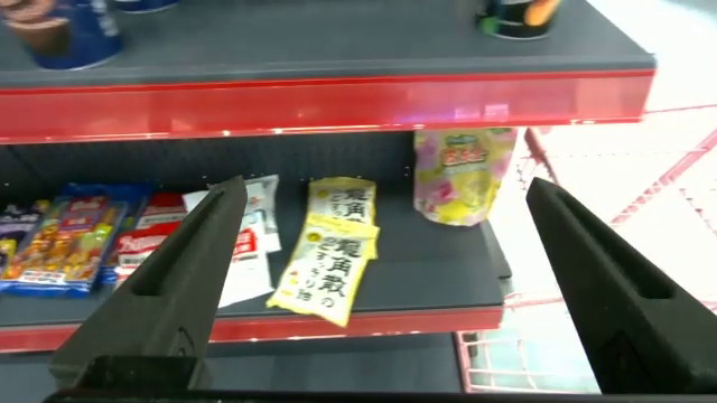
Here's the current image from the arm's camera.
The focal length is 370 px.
In the picture, is the yellow-green bag at [462, 174] further left or further right than the yellow packet? Answer: right
Estimate the width of the yellow packet: is it below 20 centimetres? (yes/no) Answer: yes
If the robot picked up the yellow-green bag at [462, 174], which way would it have to carry it in the image to reach the yellow packet, down or up? Answer: down
